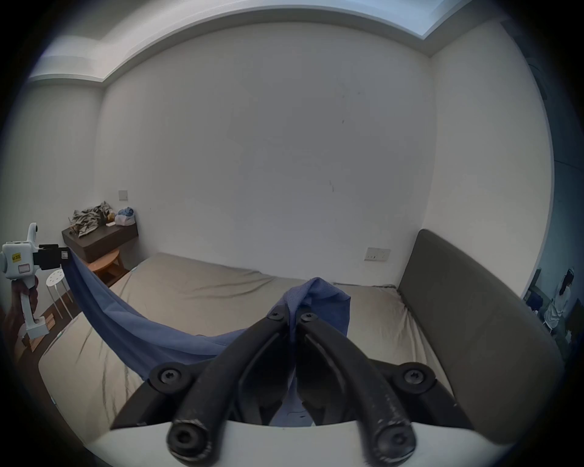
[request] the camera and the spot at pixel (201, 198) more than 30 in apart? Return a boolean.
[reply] true
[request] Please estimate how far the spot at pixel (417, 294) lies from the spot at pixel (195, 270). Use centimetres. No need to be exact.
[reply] 147 cm
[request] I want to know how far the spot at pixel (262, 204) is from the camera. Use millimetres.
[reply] 1015 mm
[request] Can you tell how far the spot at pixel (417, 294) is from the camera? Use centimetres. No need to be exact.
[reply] 84 cm
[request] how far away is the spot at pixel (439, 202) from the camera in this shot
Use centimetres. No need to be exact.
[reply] 79 cm
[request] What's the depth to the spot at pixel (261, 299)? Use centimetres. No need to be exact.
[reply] 93 cm
